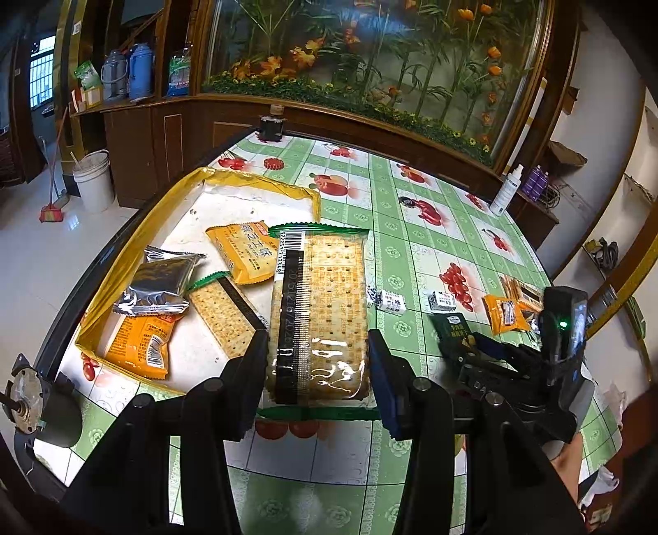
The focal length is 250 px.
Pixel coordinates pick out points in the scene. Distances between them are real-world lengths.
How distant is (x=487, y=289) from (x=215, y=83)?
1498mm

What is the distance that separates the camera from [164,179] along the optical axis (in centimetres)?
127.2

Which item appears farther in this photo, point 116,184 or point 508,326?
point 116,184

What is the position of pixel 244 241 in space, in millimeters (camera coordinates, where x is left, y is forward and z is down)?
(79, 268, -32)

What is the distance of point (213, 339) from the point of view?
208mm

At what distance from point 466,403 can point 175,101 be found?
5.040 ft

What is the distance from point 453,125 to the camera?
3.635 ft

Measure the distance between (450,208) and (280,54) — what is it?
1.109m

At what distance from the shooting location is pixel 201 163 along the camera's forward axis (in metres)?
0.414

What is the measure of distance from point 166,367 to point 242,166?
391mm

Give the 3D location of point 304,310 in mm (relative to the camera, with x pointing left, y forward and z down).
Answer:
(6, 121, 19)

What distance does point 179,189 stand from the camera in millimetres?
279

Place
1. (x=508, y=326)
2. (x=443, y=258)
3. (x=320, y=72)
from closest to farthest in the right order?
1. (x=508, y=326)
2. (x=443, y=258)
3. (x=320, y=72)

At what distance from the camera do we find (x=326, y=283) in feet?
0.421

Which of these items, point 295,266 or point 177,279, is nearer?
point 295,266

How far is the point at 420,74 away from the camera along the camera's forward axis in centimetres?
94.3

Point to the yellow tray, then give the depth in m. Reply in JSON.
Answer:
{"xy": [123, 251], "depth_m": 0.195}

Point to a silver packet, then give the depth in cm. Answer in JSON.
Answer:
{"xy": [165, 280], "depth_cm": 20.1}

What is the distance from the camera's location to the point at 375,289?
295 mm
